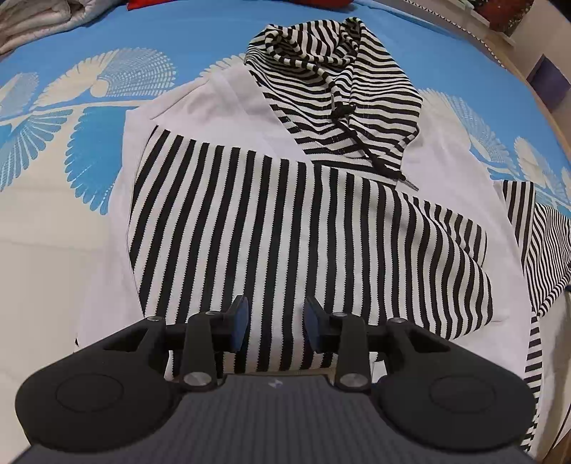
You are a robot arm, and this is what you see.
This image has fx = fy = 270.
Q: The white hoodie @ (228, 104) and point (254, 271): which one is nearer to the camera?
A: point (254, 271)
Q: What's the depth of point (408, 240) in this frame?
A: 227 mm
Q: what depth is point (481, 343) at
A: 201 mm
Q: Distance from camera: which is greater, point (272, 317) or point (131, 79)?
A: point (131, 79)
